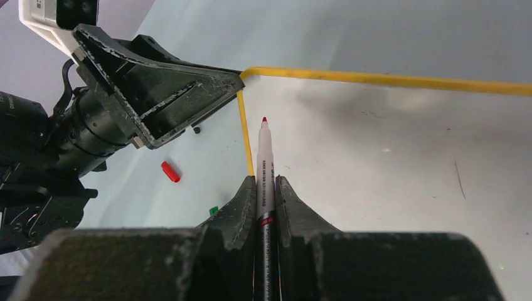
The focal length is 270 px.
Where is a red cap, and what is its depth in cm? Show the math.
Location: (169, 170)
Edge pixels: (161, 163), (179, 181)
Apparent span = sqrt((179 - 161)^2 + (181 - 163)^2) = 25 px
Actual span ≈ 4.4 cm
Depth = focal length * actual span / apparent span = 270 * 4.4 / 25 = 47.5 cm
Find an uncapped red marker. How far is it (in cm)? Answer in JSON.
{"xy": [263, 160], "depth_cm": 14.4}
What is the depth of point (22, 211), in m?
0.232
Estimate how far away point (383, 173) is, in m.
0.216
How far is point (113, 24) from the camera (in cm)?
59.9
